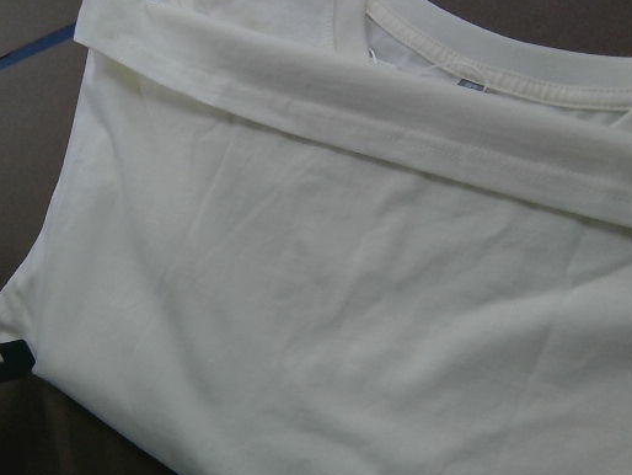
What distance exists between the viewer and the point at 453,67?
31.0 cm

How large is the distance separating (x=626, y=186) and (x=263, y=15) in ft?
0.732

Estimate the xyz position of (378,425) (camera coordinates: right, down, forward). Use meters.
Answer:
(0.033, 0.100, 0.305)

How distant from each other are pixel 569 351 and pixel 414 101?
147 millimetres

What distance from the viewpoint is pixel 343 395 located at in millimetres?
313

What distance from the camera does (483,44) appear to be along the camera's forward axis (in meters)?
0.306

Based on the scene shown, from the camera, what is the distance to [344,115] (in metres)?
0.321

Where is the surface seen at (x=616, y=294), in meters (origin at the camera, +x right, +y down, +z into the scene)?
(0.143, 0.027, 0.277)

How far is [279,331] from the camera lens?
1.080 feet

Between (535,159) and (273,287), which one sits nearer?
(535,159)

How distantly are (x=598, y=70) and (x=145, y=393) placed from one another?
0.309 m

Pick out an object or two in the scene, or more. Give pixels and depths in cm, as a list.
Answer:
- collar (489,62): 30.5 cm

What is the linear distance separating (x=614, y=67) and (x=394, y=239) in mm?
138

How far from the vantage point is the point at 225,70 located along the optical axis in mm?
351

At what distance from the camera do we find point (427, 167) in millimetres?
309

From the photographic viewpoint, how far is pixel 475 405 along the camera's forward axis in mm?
293

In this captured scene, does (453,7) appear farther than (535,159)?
Yes

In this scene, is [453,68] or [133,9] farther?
[133,9]
